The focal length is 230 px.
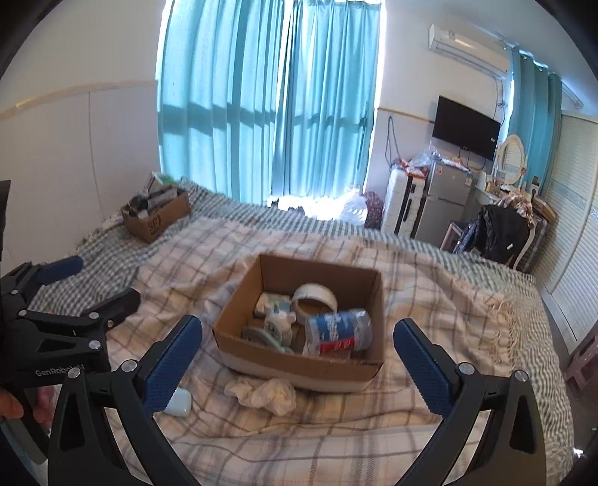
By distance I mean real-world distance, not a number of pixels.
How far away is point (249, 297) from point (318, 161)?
217.7 centimetres

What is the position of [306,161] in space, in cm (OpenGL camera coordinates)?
(7.9, 94.8, -232.4)

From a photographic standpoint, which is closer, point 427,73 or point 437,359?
point 437,359

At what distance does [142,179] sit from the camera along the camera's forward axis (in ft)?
2.384

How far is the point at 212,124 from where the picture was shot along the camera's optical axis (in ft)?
3.670

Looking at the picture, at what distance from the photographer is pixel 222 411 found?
10.39 inches

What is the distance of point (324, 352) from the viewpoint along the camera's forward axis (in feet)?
0.948

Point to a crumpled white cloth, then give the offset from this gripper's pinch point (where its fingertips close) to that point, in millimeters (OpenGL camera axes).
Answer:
(262, 393), offset (-49, -149, -129)

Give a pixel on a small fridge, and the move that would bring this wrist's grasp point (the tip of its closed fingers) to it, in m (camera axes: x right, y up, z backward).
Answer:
(445, 202), offset (1.259, 0.455, -1.536)

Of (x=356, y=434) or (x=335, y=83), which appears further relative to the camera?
(x=335, y=83)

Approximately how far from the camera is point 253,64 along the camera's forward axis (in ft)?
4.133

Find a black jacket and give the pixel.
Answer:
[501, 228]

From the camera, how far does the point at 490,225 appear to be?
39.59 inches

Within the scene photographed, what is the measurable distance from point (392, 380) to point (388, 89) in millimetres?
2266

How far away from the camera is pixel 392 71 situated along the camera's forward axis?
1.517 metres

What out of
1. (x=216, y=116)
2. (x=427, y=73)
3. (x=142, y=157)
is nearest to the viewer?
(x=142, y=157)

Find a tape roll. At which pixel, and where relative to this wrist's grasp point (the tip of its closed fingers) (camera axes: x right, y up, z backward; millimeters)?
[314,295], offset (24, -35, -233)

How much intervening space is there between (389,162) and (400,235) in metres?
0.734

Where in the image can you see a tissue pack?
(273,301)

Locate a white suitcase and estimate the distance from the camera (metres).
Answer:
(402, 202), 1.771 metres

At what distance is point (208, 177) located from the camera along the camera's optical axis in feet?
4.021

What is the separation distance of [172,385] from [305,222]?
64.2cm

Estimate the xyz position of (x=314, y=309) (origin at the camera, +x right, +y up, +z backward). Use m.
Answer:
(0.028, -0.103, -0.398)
